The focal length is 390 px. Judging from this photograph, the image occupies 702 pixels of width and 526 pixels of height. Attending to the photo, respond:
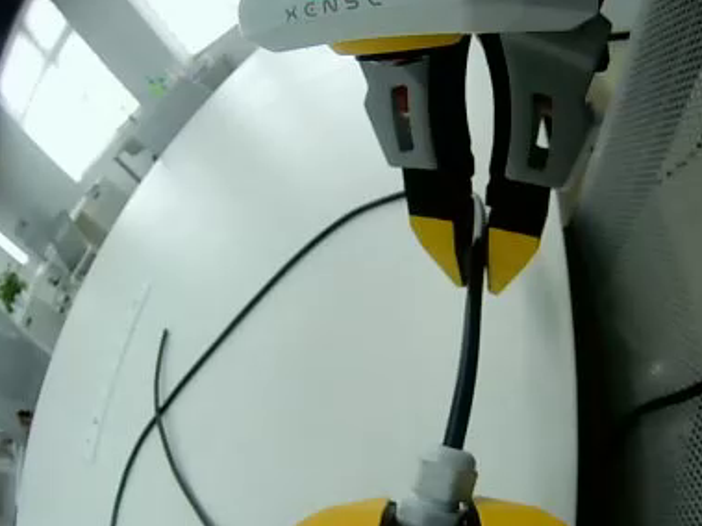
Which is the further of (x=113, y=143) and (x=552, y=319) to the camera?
(x=113, y=143)

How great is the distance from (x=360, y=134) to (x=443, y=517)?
43.2 centimetres

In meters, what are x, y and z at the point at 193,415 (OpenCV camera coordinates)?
(-0.151, 0.133, 0.324)

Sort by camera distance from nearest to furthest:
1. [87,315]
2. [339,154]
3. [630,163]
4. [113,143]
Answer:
[630,163], [339,154], [87,315], [113,143]

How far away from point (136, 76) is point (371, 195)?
279.0 centimetres

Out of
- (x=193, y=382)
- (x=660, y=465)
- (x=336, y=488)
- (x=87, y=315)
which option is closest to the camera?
(x=660, y=465)

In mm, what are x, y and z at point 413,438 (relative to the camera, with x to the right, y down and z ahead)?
(34, 99, 204)

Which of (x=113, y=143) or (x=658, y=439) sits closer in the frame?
(x=658, y=439)

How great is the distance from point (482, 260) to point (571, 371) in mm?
82

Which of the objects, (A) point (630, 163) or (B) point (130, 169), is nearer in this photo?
(A) point (630, 163)

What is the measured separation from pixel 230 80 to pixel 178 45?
1328mm

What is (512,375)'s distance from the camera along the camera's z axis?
0.639 ft

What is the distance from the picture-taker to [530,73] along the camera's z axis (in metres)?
0.094

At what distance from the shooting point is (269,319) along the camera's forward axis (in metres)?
0.337

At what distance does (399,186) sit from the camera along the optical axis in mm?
351

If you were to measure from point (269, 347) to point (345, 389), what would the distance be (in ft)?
0.307

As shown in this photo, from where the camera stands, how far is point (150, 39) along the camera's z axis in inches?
82.01

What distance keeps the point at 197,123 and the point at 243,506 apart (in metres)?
1.193

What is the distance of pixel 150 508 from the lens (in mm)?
291

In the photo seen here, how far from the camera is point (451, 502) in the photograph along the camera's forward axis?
8.9 cm

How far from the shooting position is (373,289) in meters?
0.289

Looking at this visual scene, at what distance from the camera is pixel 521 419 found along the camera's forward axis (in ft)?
0.581

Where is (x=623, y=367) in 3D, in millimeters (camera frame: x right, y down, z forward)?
(144, 52, 167)
